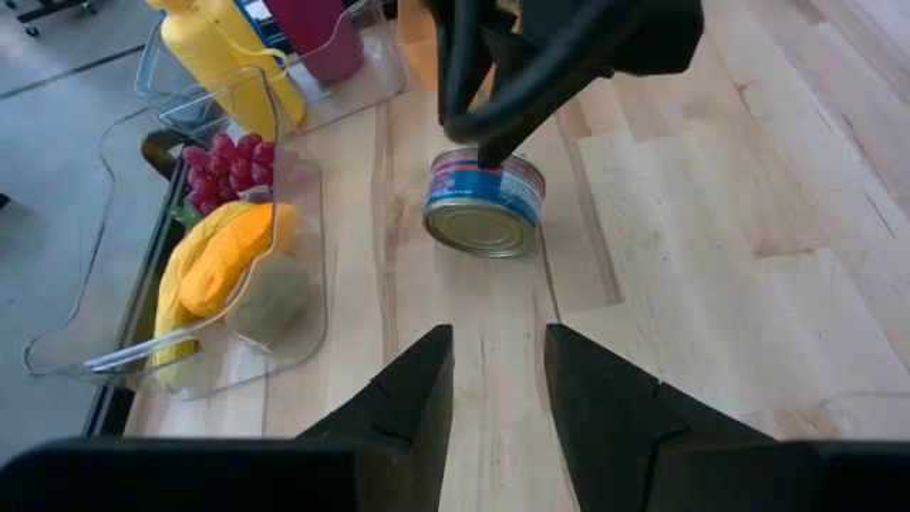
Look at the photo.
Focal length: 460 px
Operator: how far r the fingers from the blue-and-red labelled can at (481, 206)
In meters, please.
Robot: 0.186 m.
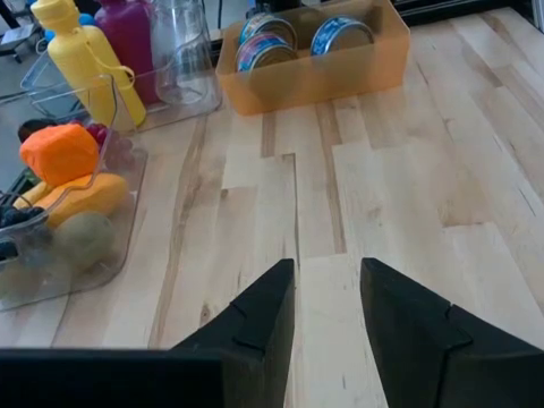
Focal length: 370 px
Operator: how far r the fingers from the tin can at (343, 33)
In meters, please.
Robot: 0.429 m.
